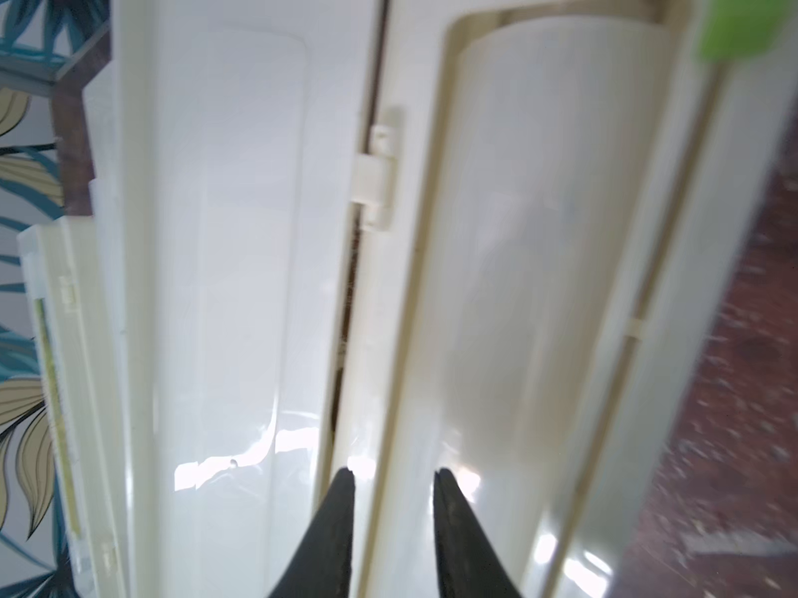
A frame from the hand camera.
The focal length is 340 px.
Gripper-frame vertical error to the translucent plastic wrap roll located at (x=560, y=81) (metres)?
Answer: up by 0.095 metres
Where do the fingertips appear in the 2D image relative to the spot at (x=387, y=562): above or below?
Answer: above
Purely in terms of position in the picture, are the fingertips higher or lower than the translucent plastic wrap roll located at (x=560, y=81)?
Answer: lower
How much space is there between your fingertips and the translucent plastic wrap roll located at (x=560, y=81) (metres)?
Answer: about 0.109 metres
